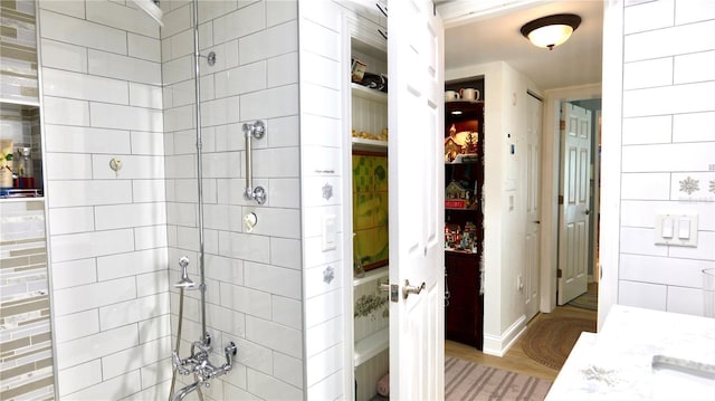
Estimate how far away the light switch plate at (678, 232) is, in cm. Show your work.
Edges: (655, 230), (697, 230)
Real size ≈ 13.8 cm
Apparent size = 697 − 655 = 42 px
Focal length ≈ 410 px
Depth = focal length × real size ÷ apparent size = 410 × 13.8 ÷ 42 = 134.7 cm
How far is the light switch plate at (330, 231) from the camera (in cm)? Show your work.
Edges: (330, 216), (329, 250)
Real size ≈ 13.4 cm
Apparent size = √((330 − 329)² + (250 − 216)²) = 34 px
Depth = focal length × real size ÷ apparent size = 410 × 13.4 ÷ 34 = 161.6 cm
